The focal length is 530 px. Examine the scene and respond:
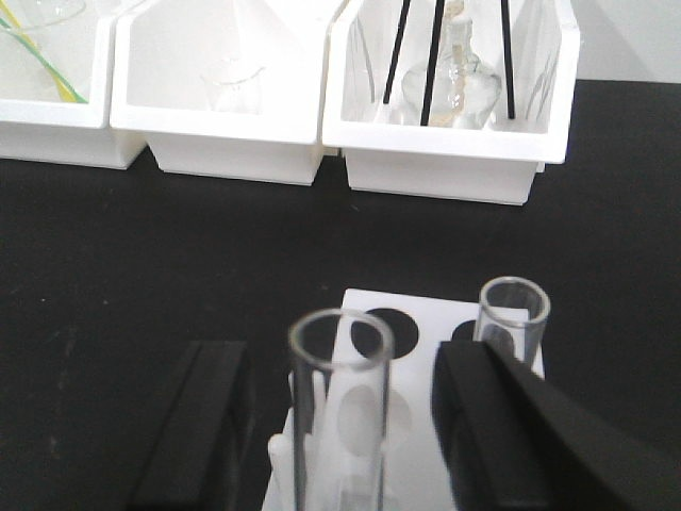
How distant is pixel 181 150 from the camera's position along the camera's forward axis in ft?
1.33

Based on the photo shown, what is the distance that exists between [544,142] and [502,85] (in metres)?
0.14

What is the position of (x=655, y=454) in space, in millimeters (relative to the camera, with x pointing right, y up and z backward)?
(42, -29, -71)

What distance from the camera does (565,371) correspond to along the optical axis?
0.913 ft

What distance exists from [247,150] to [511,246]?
199 millimetres

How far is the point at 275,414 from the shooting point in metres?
0.27

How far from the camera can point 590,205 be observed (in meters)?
0.38

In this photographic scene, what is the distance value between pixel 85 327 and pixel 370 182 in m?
0.21

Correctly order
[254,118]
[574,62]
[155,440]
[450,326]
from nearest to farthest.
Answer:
1. [155,440]
2. [450,326]
3. [574,62]
4. [254,118]

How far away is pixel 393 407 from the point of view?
161mm

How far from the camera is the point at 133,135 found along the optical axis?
43.7 centimetres

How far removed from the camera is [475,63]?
1.349 ft

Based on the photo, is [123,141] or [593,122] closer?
[123,141]

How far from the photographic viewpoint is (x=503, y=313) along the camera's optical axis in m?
0.14

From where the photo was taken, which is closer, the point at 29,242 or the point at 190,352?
the point at 190,352

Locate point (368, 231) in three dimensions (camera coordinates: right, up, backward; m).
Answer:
(0.020, 0.005, -0.366)

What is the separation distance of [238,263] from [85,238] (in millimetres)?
116

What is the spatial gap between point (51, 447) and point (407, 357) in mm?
192

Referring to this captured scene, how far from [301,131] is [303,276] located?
0.320ft

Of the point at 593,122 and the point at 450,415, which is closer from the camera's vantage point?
the point at 450,415

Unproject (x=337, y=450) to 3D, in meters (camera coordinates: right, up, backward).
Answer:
(-0.001, -0.043, -0.107)

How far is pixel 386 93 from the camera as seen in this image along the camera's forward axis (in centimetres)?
47.3

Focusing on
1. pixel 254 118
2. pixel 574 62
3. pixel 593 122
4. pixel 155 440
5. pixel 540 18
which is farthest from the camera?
pixel 593 122
